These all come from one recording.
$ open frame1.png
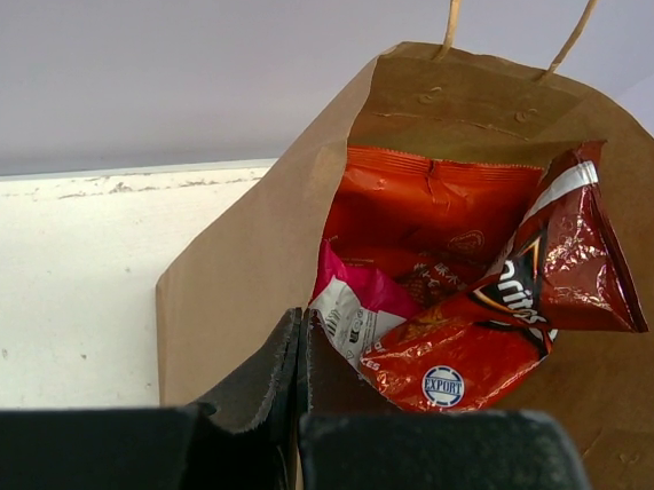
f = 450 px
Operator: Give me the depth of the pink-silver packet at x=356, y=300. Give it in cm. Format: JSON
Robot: {"estimate_cm": 24.8}
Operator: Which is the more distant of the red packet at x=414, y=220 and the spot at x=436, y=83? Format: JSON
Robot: {"estimate": "red packet at x=414, y=220"}
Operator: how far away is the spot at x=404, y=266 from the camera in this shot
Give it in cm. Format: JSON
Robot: {"estimate_cm": 27.6}
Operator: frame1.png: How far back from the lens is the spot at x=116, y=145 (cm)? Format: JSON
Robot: {"estimate_cm": 41.9}
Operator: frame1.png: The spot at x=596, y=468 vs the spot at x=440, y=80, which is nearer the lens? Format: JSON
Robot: {"estimate": "spot at x=440, y=80"}
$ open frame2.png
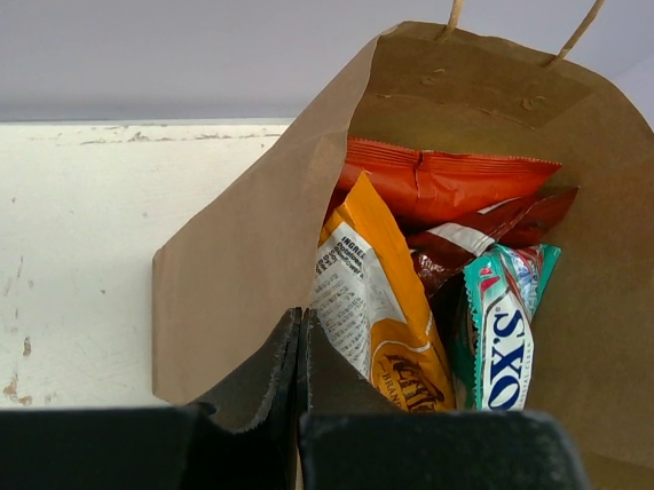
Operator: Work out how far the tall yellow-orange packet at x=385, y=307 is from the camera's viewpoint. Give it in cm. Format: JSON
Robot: {"estimate_cm": 18.1}
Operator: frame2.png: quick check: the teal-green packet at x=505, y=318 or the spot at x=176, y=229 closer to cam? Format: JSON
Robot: {"estimate": "teal-green packet at x=505, y=318"}
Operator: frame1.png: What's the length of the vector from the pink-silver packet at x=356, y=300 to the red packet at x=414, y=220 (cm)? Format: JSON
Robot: {"estimate_cm": 5.7}
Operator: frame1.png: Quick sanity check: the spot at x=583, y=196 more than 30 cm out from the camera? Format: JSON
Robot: {"estimate": false}
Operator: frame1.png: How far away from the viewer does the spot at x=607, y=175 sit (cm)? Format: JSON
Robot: {"estimate_cm": 23.7}
